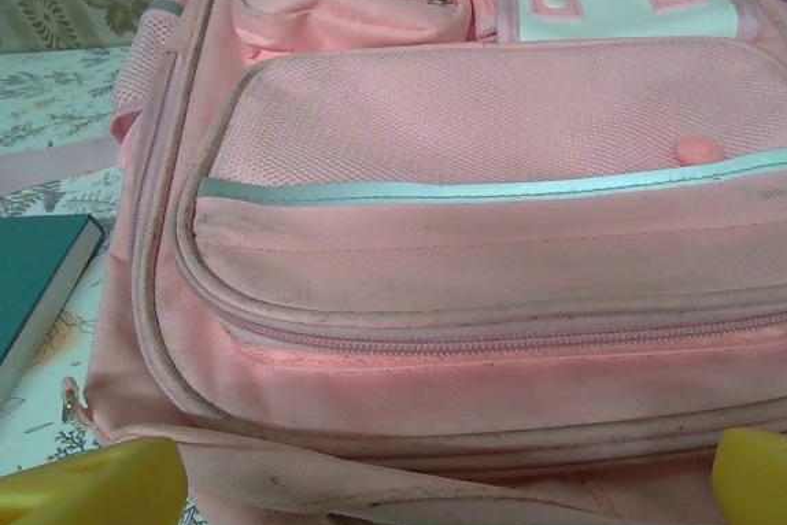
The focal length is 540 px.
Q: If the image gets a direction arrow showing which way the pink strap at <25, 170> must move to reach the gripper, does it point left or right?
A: Right.
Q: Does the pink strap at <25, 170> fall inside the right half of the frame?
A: No.
